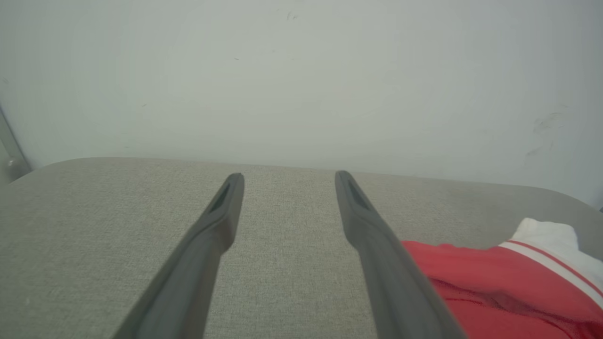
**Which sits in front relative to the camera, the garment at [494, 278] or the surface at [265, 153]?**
The garment at [494, 278]

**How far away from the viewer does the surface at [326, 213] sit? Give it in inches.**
Around 12.4 inches

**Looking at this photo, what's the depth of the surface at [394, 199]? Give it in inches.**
Around 14.5 inches

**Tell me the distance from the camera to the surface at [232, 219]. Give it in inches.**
Around 3.3 inches

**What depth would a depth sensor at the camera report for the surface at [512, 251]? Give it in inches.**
Around 6.7 inches

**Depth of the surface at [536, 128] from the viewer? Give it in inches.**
Around 24.3 inches

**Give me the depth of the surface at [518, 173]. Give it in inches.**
Around 27.2 inches

